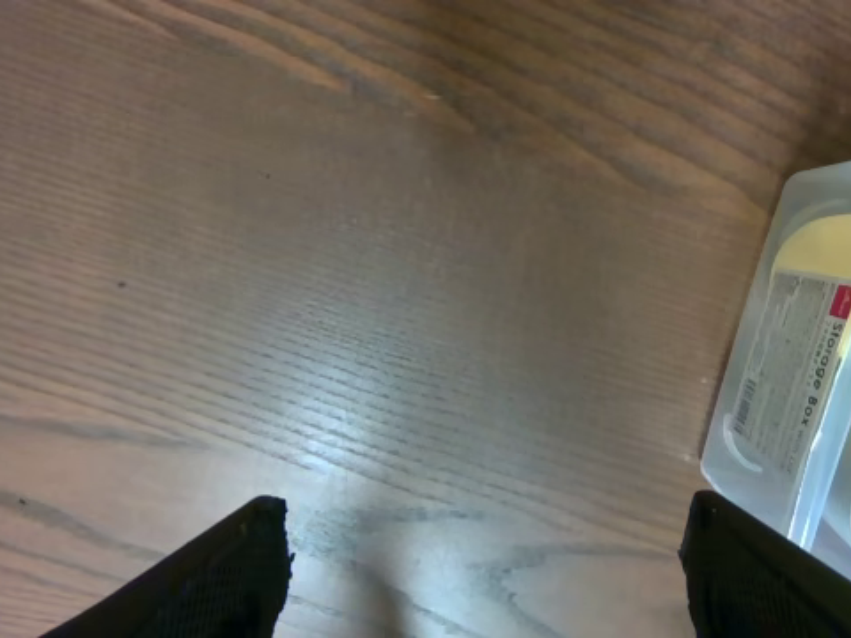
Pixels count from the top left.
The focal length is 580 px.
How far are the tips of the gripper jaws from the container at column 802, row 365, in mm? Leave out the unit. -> 184
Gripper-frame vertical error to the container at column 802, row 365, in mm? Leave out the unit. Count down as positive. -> 43
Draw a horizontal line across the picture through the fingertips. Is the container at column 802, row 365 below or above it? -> above
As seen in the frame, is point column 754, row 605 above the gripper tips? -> no
